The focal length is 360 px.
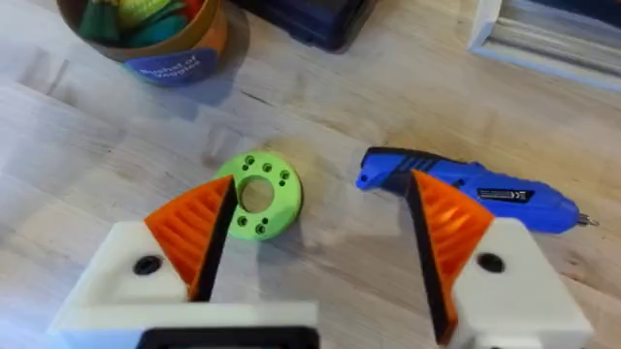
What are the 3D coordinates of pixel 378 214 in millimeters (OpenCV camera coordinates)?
(65, 46, 359)

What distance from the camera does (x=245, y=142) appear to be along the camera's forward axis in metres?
0.378

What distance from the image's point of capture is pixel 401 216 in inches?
14.09

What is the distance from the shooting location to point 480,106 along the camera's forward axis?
15.01 inches

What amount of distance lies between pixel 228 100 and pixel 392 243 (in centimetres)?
23.0

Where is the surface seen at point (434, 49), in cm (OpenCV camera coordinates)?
(13.4, -13.4, 39.7)

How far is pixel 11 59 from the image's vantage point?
15.91 inches

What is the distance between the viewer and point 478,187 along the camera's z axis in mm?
319

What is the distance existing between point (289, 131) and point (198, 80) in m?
0.118

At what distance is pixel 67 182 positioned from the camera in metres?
0.372

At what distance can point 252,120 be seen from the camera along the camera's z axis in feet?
1.256

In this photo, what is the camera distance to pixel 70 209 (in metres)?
0.366

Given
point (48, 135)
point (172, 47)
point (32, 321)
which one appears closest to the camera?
point (172, 47)

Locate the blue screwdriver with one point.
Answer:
[467,184]

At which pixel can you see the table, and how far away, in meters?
(97, 174), 0.373 meters

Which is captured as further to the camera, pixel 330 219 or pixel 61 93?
pixel 61 93

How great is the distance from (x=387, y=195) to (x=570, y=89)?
0.232 m

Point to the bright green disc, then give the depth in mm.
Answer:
(256,195), 362 mm

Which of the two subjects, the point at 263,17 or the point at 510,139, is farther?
the point at 263,17

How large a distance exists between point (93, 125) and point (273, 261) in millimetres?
245
